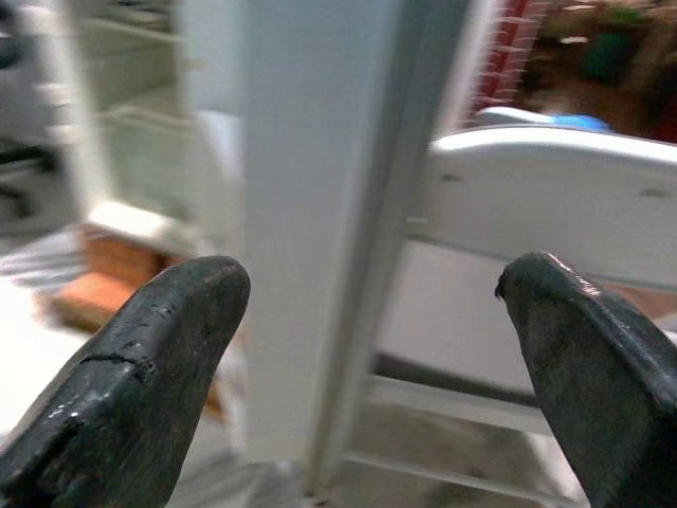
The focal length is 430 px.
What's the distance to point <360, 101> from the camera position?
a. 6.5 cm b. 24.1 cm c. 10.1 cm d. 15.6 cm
b. 24.1 cm
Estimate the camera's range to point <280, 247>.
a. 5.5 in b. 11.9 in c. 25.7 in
b. 11.9 in
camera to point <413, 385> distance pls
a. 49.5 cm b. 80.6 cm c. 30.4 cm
a. 49.5 cm
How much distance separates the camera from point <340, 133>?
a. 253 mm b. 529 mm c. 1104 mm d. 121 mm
a. 253 mm
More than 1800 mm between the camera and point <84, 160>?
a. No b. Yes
a. No
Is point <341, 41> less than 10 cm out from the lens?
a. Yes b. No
b. No
